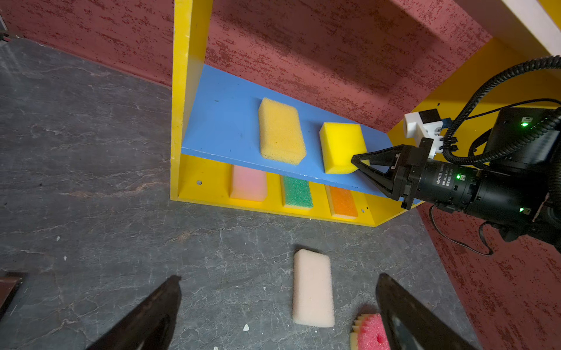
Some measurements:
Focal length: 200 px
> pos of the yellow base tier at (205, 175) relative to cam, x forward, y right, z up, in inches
[15.7, -5.8, -0.2]
